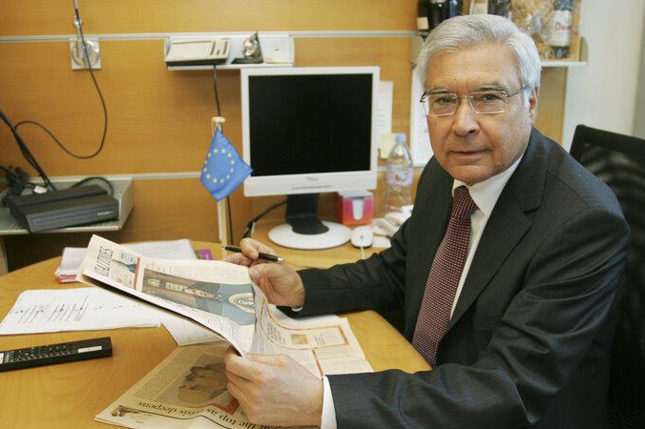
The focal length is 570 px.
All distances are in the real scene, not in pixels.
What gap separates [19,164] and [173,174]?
0.55 m

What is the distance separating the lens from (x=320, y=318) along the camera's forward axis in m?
1.26

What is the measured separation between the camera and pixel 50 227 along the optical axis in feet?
6.12

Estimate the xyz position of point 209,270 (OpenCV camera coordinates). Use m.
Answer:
(-0.22, 0.11, 1.12)

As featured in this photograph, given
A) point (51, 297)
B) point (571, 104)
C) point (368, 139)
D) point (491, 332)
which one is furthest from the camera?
point (571, 104)

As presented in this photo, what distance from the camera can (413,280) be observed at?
131 centimetres

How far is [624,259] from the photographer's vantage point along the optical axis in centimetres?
100

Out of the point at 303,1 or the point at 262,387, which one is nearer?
the point at 262,387

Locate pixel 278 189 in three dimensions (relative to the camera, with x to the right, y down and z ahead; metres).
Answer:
(-0.15, -0.08, 1.90)

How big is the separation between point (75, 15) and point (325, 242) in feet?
3.91

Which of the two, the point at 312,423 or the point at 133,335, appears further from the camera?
the point at 133,335

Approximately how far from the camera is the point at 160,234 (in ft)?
7.41

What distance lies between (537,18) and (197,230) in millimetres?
1528

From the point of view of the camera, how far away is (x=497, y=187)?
1.16 meters

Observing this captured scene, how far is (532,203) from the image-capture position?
107cm

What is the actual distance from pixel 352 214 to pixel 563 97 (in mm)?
1032

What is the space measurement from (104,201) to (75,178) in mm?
313

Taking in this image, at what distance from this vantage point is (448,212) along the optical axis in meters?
1.30

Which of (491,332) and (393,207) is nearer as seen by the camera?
(491,332)

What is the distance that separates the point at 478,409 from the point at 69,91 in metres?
1.85

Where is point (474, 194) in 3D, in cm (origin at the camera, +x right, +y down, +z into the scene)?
(31, -4, 118)

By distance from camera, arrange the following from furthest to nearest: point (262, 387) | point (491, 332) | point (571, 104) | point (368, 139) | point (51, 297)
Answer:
point (571, 104) > point (368, 139) > point (51, 297) > point (491, 332) > point (262, 387)

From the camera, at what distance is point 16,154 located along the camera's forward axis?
2113 mm
